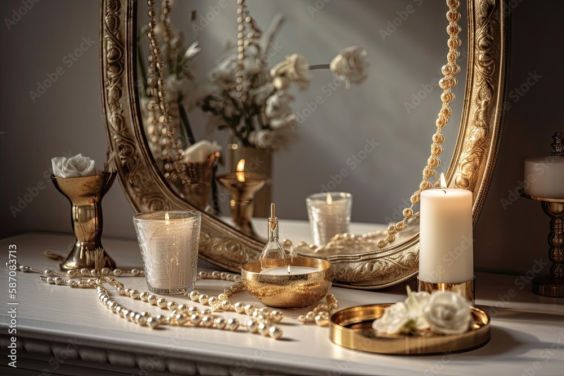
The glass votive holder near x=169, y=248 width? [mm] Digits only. 75
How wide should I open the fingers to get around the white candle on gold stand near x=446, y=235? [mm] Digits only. 62
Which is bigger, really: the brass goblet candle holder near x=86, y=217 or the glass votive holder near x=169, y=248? brass goblet candle holder
